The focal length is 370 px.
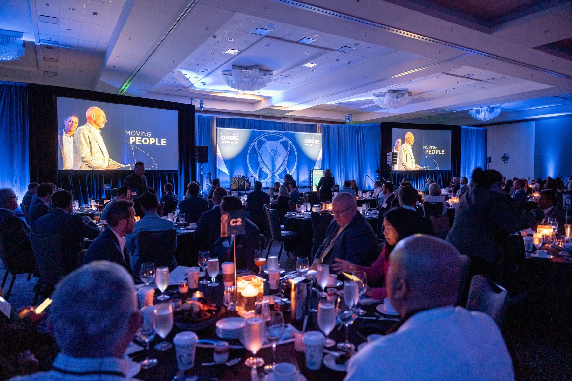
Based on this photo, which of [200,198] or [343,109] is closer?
[200,198]

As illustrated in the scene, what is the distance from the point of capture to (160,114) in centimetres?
1080

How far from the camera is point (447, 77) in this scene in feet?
35.6

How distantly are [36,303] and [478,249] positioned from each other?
15.0 feet

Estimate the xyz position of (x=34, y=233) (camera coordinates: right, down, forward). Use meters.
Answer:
(-2.55, 0.44, 3.76)

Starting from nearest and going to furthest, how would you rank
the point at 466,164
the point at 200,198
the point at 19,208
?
1. the point at 200,198
2. the point at 19,208
3. the point at 466,164

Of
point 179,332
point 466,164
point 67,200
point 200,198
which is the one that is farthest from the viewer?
point 466,164

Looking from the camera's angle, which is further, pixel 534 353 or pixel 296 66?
pixel 296 66

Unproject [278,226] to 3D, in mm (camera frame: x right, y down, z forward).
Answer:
(-115, 586, 5973)

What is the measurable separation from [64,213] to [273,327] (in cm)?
347

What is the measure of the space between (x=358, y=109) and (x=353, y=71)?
20.7ft

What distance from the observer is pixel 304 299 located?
184 centimetres

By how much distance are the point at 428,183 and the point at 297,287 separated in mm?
12510

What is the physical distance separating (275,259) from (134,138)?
9.00 metres

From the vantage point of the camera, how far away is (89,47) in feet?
26.9

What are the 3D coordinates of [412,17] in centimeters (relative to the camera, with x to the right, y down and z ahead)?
(199, -271, 583)

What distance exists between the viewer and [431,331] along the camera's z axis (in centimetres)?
100

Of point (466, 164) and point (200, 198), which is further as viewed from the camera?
point (466, 164)

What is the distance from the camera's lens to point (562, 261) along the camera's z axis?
11.2 ft

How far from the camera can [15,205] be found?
471cm

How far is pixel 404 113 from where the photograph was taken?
53.2 feet

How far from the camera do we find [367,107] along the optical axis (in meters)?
15.8

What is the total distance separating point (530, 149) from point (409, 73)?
1115 centimetres
